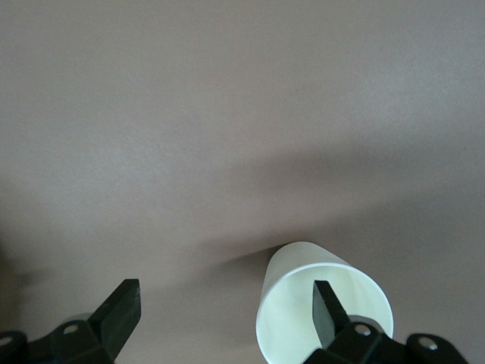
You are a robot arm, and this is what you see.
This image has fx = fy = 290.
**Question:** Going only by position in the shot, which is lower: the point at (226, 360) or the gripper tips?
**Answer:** The point at (226, 360) is lower in the shot.

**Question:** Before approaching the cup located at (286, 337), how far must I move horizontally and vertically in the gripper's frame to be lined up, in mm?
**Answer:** The gripper should go 40 mm right and 48 mm down.

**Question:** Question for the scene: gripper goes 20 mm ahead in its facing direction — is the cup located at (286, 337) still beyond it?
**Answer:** yes

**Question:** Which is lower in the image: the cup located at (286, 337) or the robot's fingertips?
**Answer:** In the image, the cup located at (286, 337) appears lower than the robot's fingertips.

